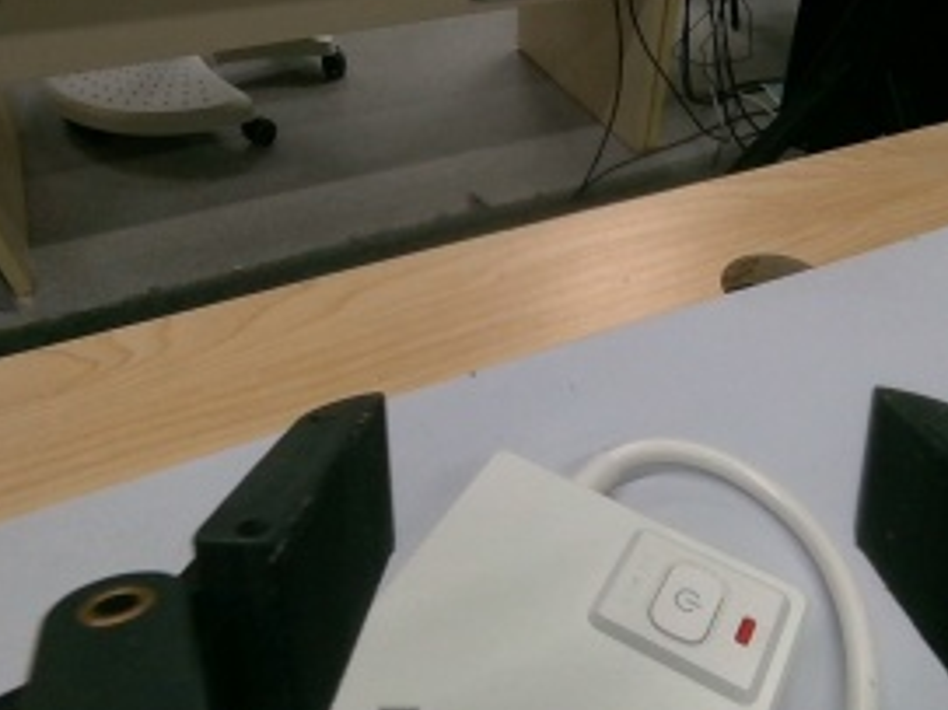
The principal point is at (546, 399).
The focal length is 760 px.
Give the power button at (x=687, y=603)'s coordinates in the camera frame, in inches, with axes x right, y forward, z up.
1.2, 6.6, -1.8
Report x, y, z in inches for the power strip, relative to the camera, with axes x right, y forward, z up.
0.1, 6.1, -2.3
